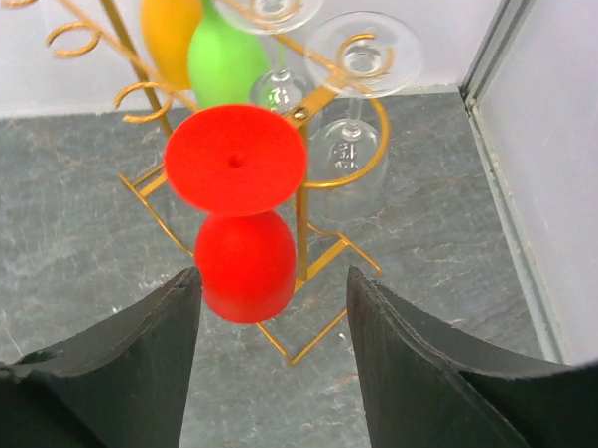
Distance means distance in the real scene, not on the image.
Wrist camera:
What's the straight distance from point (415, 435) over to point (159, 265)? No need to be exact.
approx 21 in
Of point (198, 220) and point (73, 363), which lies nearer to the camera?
It's point (73, 363).
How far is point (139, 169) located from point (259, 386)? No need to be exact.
I get 14 in.
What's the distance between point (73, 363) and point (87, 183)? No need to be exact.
They're about 24 in apart.
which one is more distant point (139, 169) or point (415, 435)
It would be point (139, 169).
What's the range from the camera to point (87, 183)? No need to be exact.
It's about 24 in away.
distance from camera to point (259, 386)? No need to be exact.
Close to 19 in.
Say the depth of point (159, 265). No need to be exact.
Somewhere near 22 in.
